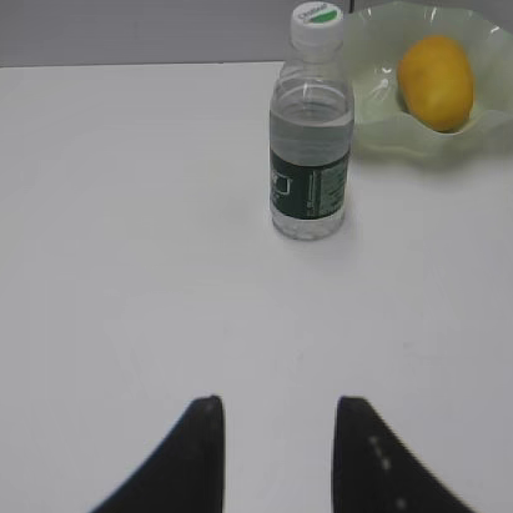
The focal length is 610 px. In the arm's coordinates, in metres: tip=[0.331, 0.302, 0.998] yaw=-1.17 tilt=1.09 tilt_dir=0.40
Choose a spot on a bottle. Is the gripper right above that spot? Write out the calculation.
Bottle: pixel (311, 109)
Spot straight below the gripper: below the picture
Offset right in the picture: about 0.027 m
Offset up in the picture: about 0.294 m
Picture right, in the arm's axes = (cos(yaw), sin(yaw)) = (cos(-1.17), sin(-1.17)) = (0.390, -0.921)
Picture up, in the arm's axes = (-sin(yaw), cos(yaw)) = (0.921, 0.390)
Move = offset right * picture right + offset up * picture up = 0.027 * (0.390, -0.921) + 0.294 * (0.921, 0.390) = (0.281, 0.090) m
Goal = tip + move = (0.331, 0.302) + (0.281, 0.090) = (0.612, 0.392) m
Length of the move = sqrt(0.281^2 + 0.090^2) = 0.295 m
Lined up (within 0.02 m)? 0.295 >= 0.02, so no
